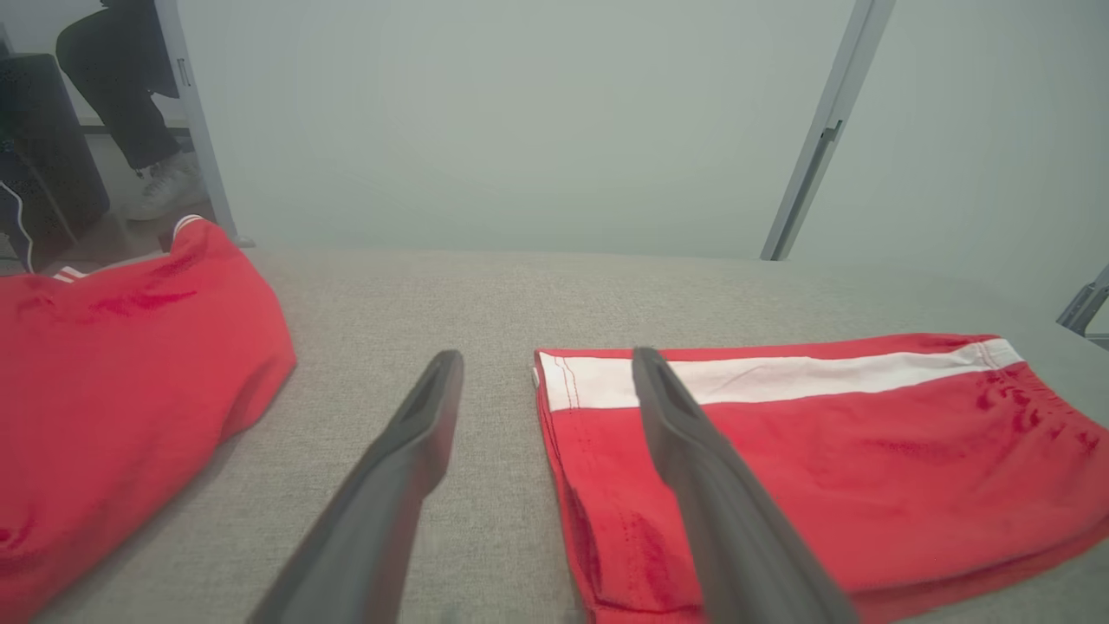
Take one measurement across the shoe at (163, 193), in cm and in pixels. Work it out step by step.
Actual size ≈ 15.4 cm
Endpoints: (153, 165), (170, 211)
Size in pixels = √((170 − 153)² + (211 − 165)²) = 49 px
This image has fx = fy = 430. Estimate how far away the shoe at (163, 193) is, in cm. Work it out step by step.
Distance = focal length × actual size ÷ size in pixels = 430 × 15.4 ÷ 49 = 135.1 cm
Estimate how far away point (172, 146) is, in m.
1.30
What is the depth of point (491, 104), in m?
0.64
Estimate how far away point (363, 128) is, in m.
0.64
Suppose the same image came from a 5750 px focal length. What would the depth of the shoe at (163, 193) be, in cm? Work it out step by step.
Distance = focal length × actual size ÷ size in pixels = 5750 × 15.4 ÷ 49 = 1807.1 cm
